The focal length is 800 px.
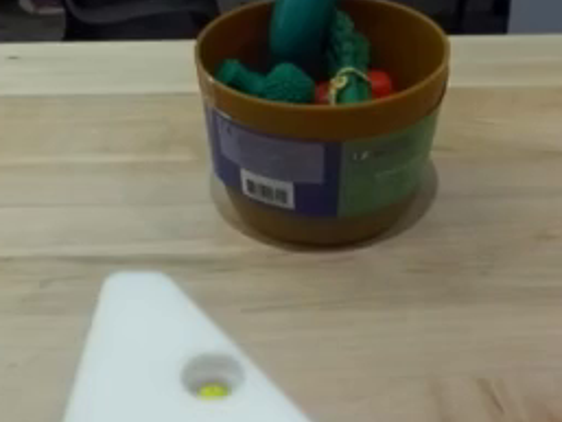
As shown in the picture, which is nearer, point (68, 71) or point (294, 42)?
point (294, 42)

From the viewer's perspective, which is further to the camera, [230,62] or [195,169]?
[195,169]

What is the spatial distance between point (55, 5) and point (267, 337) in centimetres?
277.6

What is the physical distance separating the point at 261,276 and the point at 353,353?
7.3 cm

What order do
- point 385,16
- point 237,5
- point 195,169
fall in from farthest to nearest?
point 237,5, point 195,169, point 385,16

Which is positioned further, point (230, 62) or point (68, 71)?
point (68, 71)

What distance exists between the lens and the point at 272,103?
1.268 ft

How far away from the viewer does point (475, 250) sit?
0.443 m

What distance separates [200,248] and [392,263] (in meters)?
0.109

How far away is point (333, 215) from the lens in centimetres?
42.7

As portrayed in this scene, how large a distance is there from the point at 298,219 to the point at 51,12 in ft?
8.998

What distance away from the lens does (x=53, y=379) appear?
0.383 meters

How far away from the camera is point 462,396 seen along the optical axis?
0.363 metres

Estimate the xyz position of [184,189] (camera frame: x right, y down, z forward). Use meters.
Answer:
(-0.060, -0.014, 0.500)

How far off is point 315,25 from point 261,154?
9.3 centimetres

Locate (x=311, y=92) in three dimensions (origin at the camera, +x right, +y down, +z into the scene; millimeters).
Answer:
(17, -66, 440)

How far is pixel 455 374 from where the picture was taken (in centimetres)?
37.4

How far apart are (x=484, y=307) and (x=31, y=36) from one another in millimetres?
2676

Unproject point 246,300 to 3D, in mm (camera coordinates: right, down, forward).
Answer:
(-18, 47, 420)

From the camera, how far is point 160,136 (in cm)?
55.0

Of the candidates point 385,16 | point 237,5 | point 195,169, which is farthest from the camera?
point 237,5

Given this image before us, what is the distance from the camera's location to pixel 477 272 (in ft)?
1.407

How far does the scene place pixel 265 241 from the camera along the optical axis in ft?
1.498
